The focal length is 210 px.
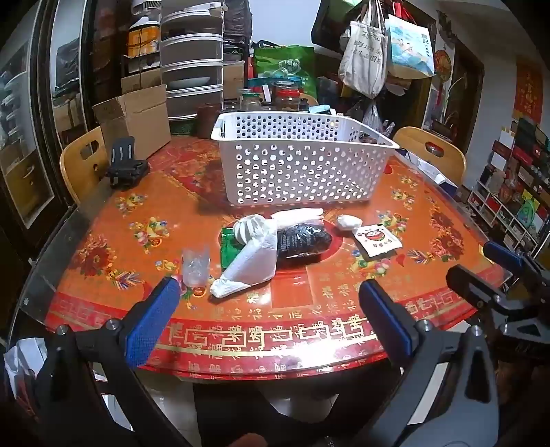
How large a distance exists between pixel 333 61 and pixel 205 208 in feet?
5.051

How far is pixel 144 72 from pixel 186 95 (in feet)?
2.014

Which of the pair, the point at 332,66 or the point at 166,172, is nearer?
the point at 166,172

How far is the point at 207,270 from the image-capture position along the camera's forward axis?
22.8cm

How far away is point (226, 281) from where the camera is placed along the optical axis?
208 mm

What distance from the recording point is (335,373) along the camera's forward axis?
0.166 metres

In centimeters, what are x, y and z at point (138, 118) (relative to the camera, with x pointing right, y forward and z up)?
(-34.1, 42.9, 25.9)

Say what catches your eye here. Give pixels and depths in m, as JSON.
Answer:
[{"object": "black clamp", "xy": [125, 165], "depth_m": 0.379}, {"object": "black bag", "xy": [303, 241], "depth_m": 0.238}, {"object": "white plastic bag", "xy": [253, 261], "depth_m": 0.207}, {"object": "white roll", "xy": [299, 217], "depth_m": 0.293}, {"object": "round red patterned table", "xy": [309, 309], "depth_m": 0.214}, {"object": "printed sachet", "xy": [376, 241], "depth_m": 0.278}]

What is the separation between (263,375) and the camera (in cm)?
15.8

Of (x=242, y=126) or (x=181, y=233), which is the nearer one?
(x=181, y=233)

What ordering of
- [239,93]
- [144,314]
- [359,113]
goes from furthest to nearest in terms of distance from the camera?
[359,113] > [239,93] > [144,314]

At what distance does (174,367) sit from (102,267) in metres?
0.185

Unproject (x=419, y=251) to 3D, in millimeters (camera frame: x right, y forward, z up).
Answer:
(246, 280, -54)

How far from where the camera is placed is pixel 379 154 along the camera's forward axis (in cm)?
29.7

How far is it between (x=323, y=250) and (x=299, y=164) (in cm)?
12.4

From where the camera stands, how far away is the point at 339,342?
18.2 cm

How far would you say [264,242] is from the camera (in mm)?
202

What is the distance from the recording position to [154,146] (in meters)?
0.538
